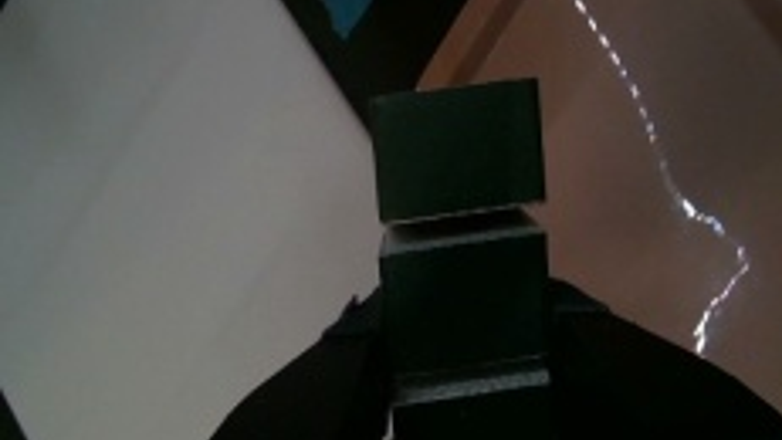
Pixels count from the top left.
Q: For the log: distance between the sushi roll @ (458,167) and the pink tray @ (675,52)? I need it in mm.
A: 172 millimetres
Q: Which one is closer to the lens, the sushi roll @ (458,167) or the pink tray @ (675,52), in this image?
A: The sushi roll
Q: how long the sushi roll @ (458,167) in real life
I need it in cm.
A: 3.6 centimetres
